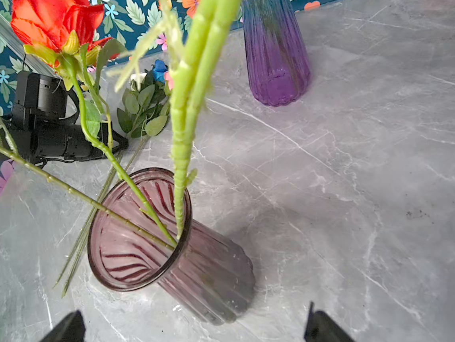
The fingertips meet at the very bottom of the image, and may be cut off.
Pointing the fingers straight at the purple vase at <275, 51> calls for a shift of 12.9 centimetres right and 5.6 centimetres up.
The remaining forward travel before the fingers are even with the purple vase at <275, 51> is 37.9 centimetres.
